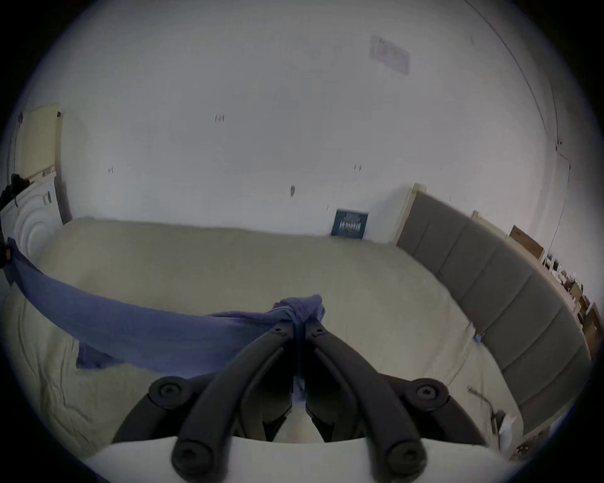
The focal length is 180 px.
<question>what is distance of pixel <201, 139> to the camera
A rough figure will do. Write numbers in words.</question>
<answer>fifty-seven centimetres</answer>
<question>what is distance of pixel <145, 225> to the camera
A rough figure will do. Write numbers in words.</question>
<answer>sixty-two centimetres</answer>
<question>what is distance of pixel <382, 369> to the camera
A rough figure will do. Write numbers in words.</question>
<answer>twenty-nine centimetres</answer>
